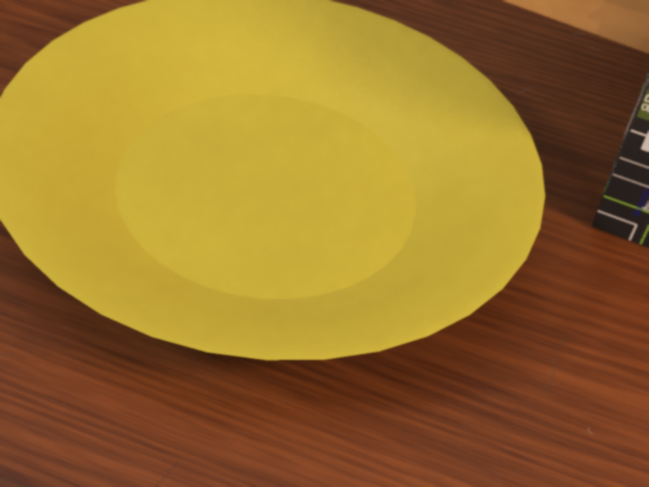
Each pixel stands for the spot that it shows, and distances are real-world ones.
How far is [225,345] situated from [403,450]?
0.182 ft

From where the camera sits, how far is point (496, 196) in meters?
0.334

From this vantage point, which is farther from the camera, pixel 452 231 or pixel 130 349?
pixel 452 231

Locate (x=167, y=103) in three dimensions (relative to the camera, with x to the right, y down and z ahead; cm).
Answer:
(-5.4, -4.8, 36.5)

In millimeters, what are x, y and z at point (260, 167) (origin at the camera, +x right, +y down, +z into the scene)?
(-21, -25, 349)

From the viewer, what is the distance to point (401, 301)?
30.3 centimetres

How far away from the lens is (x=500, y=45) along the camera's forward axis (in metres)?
0.424

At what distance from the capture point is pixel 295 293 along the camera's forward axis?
31.2 centimetres

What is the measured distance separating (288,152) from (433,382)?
99 mm

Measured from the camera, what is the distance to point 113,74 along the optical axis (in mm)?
359

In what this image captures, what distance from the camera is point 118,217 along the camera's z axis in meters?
0.325

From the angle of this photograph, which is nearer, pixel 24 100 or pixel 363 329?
pixel 363 329

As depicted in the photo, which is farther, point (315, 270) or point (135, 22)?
point (135, 22)

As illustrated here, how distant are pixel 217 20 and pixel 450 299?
0.147 metres

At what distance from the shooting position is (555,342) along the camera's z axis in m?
0.317

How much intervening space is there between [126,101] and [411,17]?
13.2 cm

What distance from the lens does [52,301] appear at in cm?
30.5
